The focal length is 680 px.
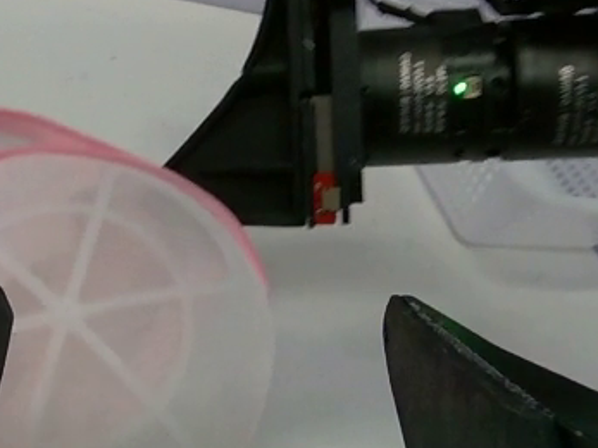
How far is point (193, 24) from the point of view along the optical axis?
66.7 cm

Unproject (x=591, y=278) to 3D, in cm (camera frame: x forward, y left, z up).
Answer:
(71.3, -29.2, -5.5)

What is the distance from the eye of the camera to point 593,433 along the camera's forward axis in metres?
0.08

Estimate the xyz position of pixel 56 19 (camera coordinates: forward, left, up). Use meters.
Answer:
(0.569, 0.212, 0.179)

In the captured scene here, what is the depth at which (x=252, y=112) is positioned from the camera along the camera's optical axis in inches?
11.06

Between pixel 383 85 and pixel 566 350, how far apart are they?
1.424 feet

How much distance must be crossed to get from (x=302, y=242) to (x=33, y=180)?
1.042 ft

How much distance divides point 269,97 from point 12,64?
323 millimetres

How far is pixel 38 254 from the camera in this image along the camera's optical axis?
229mm

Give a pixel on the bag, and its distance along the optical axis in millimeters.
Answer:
(52, 379), 219 millimeters

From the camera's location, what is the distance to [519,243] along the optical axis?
0.67m

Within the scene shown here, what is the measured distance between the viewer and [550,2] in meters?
0.26

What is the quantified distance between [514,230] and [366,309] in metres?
0.19

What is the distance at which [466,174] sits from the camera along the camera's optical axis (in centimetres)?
61.6

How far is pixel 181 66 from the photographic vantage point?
24.22 inches

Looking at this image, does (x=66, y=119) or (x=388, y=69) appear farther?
(x=66, y=119)

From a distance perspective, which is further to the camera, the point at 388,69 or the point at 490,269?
the point at 490,269
